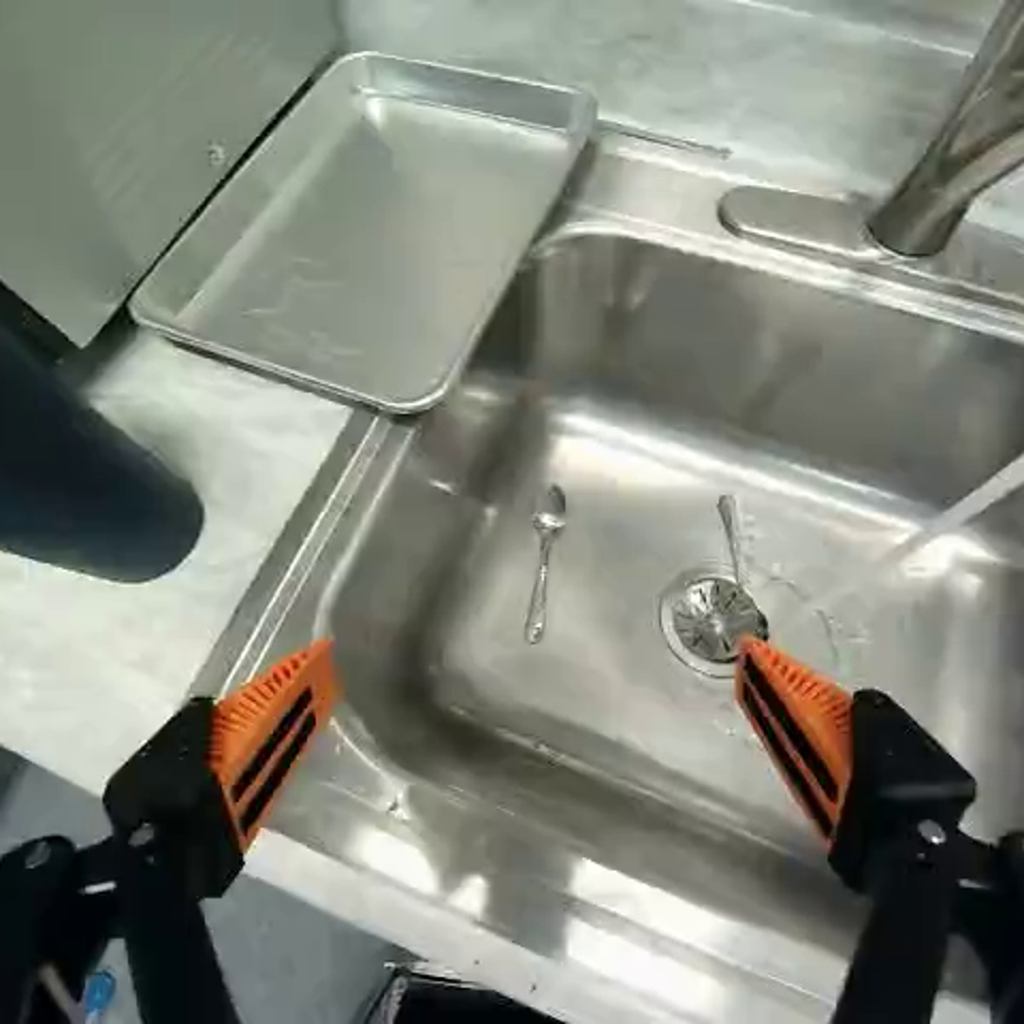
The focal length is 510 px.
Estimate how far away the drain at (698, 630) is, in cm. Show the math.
Actual span ≈ 9.7 cm
Endpoints: (675, 654), (742, 588)
Span in pixels = √((742 − 675)² + (654 − 588)²) = 94 px
Depth = focal length × actual span / span in pixels = 510 × 9.7 / 94 = 52.6 cm
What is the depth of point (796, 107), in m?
0.385
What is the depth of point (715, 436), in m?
0.524
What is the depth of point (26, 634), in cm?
30.0
